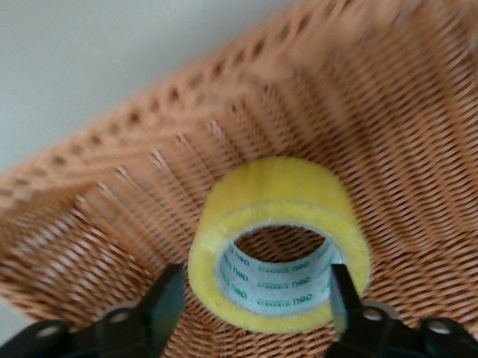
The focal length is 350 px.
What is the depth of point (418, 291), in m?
0.264
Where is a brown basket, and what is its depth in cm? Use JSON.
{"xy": [409, 78], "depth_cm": 21.3}
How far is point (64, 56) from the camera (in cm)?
21.4
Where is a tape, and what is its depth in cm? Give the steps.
Pixel: (256, 295)
Opposite edges: (279, 157), (279, 332)
Size in the image = 332 - 157 = 175 px
True size ≈ 11.8 cm
Distance = focal length × true size / size in the image = 350 × 11.8 / 175 = 23.6 cm
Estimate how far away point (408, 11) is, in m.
0.195
